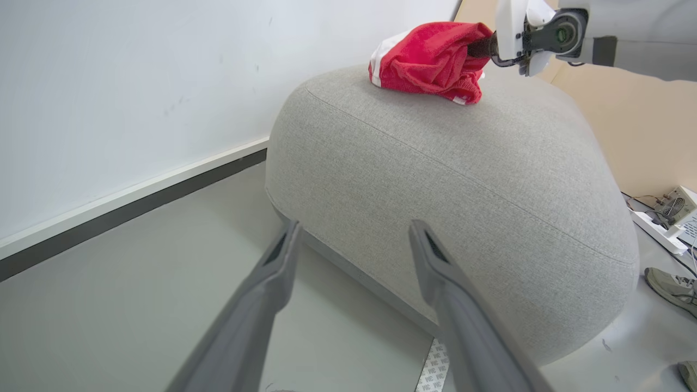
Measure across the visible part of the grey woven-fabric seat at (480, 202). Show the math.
Physical size ≈ 52.0 cm
Edge pixels: (271, 138), (637, 251)
Size in pixels = sqrt((637 - 271)^2 + (251 - 138)^2) = 383 px
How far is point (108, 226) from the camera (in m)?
0.478
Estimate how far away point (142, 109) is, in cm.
43.1
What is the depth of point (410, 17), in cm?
100.4
